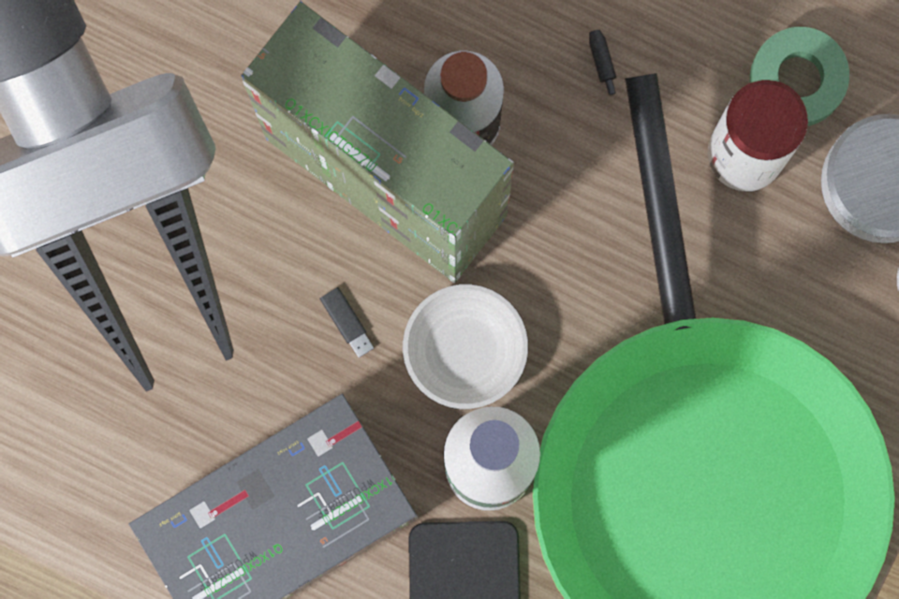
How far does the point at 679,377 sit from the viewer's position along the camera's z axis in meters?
1.847

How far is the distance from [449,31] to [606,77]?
114mm

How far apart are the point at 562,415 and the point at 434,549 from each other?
0.128m

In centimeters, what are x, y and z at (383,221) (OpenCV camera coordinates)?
(-4.4, -5.3, 182.0)

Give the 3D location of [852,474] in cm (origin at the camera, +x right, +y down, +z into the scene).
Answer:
(27.3, 11.9, 183.0)

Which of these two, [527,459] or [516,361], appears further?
[516,361]

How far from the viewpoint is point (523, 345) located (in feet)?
6.000

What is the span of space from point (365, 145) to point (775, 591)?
0.440m

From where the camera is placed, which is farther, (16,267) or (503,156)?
(16,267)

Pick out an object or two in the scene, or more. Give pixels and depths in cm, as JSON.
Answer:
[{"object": "plug", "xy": [346, 321], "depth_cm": 184.9}]

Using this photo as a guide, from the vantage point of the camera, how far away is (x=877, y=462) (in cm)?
180.5

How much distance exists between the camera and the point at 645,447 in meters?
1.842

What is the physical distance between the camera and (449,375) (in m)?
1.848

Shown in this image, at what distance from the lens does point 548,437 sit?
1802 millimetres

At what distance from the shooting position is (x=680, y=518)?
6.023ft

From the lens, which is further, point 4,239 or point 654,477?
point 654,477

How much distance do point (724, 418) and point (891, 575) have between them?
74.1 centimetres

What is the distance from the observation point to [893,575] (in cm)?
252.7
